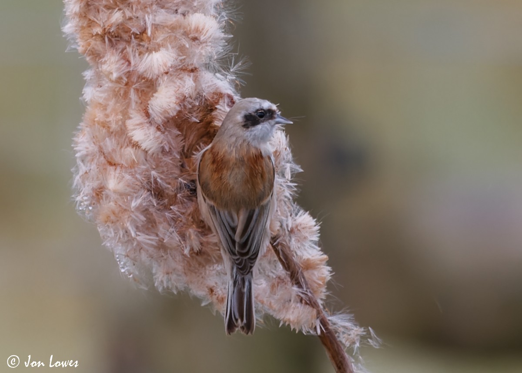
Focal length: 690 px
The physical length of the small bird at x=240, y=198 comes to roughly 10.4cm.
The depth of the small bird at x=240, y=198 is 30.9cm.
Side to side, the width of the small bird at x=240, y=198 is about 3.3cm.
